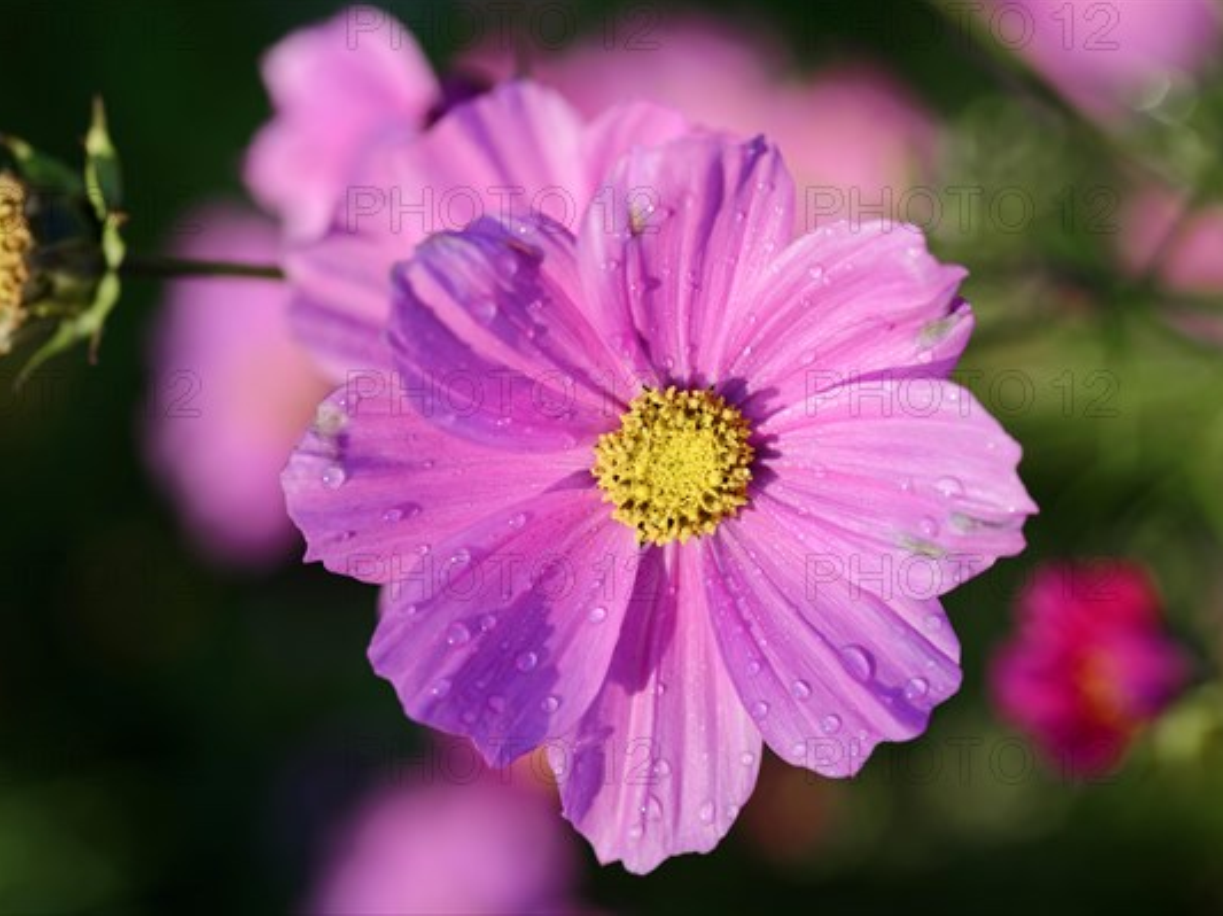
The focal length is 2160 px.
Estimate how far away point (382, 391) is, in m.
0.197
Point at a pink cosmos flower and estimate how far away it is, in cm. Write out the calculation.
Location: (668, 490)
Endpoints: (310, 559), (964, 393)
Size in pixels = √((964 - 310)² + (559 - 393)²) = 675 px
Actual size ≈ 6.2 cm
Distance from the camera = focal length × actual size / size in pixels = 2160 × 6.2 / 675 = 19.8 cm
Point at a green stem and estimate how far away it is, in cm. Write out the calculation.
Location: (196, 267)
Endpoints: (122, 265), (283, 272)
Size in pixels = √((283 - 122)² + (272 - 265)²) = 161 px
Actual size ≈ 1.6 cm
Distance from the camera = focal length × actual size / size in pixels = 2160 × 1.6 / 161 = 21.5 cm
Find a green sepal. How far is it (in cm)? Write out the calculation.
Location: (90, 313)
Endpoints: (19, 386), (120, 219)
Size in pixels = √((120 - 19)² + (386 - 219)²) = 195 px
Actual size ≈ 1.9 cm
Distance from the camera = focal length × actual size / size in pixels = 2160 × 1.9 / 195 = 21.0 cm
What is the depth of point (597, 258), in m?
0.192
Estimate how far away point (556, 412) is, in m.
0.204
